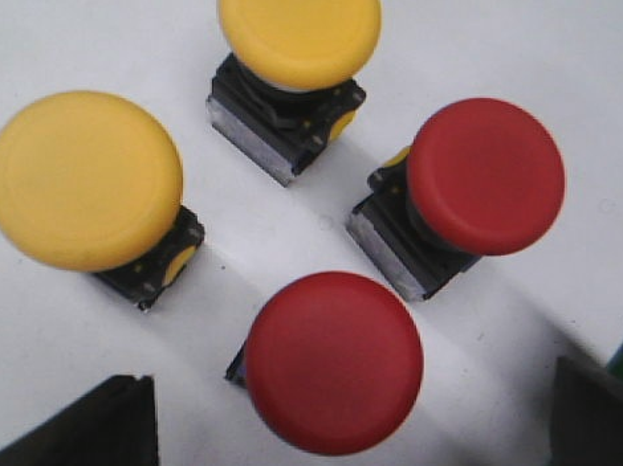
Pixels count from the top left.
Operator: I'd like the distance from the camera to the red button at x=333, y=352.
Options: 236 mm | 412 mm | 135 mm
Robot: 135 mm
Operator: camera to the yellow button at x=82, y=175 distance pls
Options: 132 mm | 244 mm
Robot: 132 mm
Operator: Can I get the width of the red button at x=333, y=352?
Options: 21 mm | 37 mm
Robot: 37 mm
